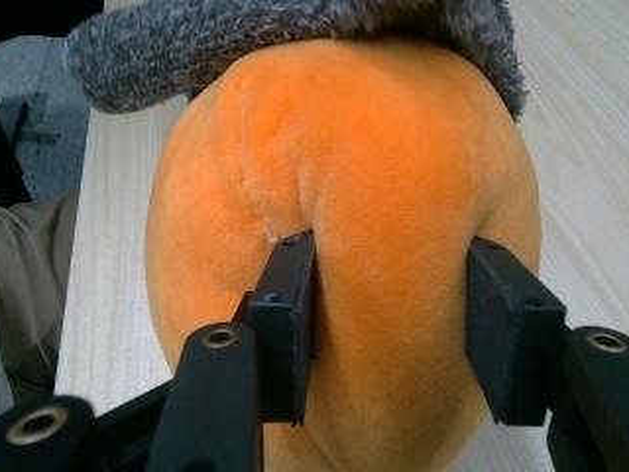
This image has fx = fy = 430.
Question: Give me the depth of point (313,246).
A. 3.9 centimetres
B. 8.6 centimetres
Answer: B

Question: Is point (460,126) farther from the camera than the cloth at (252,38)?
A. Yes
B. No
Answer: B

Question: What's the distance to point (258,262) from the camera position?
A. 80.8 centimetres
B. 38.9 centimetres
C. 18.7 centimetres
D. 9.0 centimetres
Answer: D

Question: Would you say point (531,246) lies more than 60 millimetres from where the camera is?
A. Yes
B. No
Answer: A

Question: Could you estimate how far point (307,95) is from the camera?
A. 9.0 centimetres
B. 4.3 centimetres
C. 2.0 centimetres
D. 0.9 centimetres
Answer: A

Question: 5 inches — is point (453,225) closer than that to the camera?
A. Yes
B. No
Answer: A

